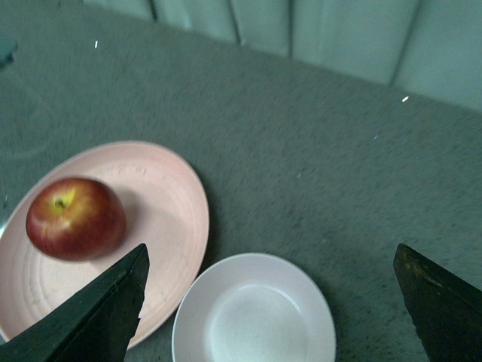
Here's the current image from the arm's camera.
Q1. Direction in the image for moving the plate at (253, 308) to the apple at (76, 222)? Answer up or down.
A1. up

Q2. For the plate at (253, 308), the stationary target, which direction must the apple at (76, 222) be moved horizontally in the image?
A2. right

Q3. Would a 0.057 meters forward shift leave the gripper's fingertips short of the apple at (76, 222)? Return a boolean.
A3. true

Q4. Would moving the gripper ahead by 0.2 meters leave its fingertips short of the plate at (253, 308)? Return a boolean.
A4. false

